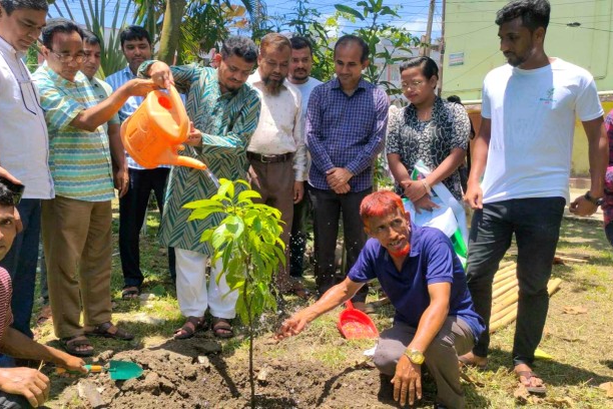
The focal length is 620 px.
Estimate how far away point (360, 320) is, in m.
4.43
